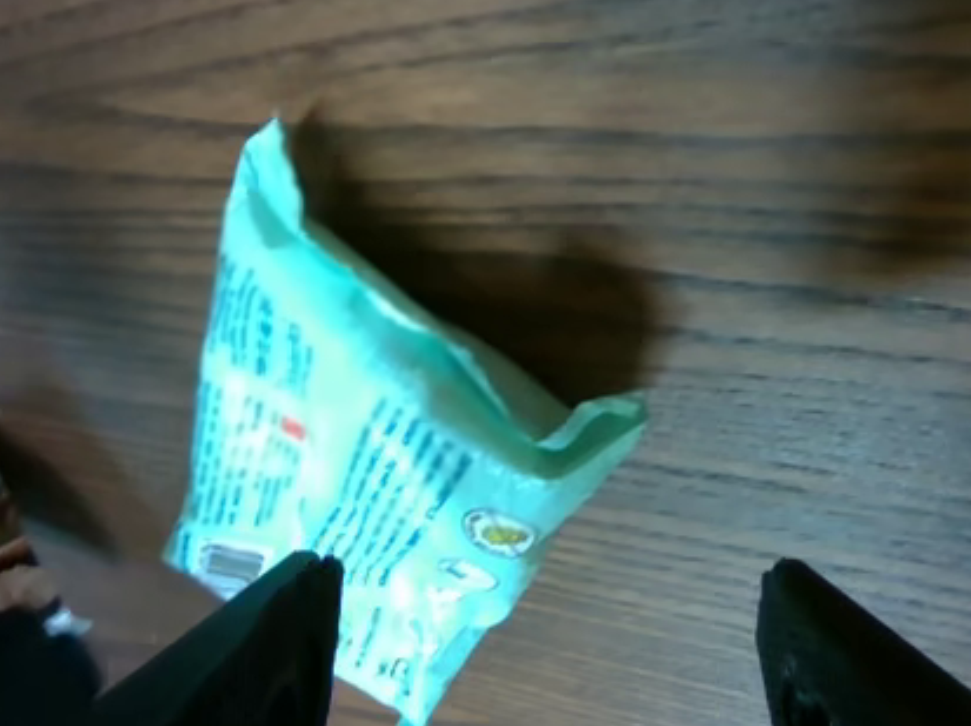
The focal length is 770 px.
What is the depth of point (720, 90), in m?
0.107
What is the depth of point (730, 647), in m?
0.155
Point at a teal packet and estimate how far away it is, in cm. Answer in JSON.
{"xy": [396, 459], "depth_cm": 12.3}
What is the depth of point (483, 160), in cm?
12.5
